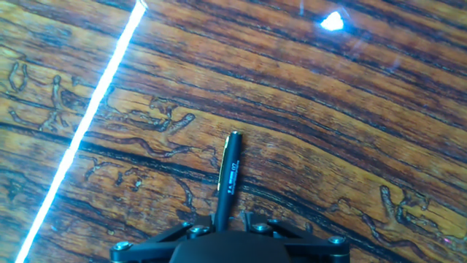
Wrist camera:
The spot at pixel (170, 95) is 0.0 cm above the table.
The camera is 29.2 cm above the table.
